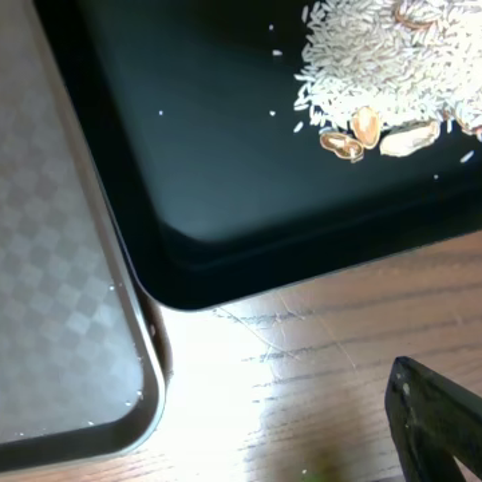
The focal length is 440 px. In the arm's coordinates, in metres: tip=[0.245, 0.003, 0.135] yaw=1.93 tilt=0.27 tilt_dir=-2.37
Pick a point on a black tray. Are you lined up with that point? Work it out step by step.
Black tray: pixel (247, 212)
Where the gripper would land: (212, 254)
Gap right in the picture ≈ 0.017 m
Gap up in the picture ≈ 0.023 m
Picture right, in the arm's axes = (cos(yaw), sin(yaw)) = (cos(1.93), sin(1.93)) = (-0.352, 0.936)
Picture up, in the arm's axes = (-sin(yaw), cos(yaw)) = (-0.936, -0.352)
Move = gap right × picture right + gap up × picture up = 0.017 × (-0.352, 0.936) + 0.023 × (-0.936, -0.352) = (-0.028, 0.008) m
New position = tip + move = (0.245, 0.003) + (-0.028, 0.008) = (0.217, 0.011) m
Length of the move = √((-0.028)² + 0.008²) = 0.029 m
Lined up (within 0.02 m)? 0.029 ≥ 0.02, so no
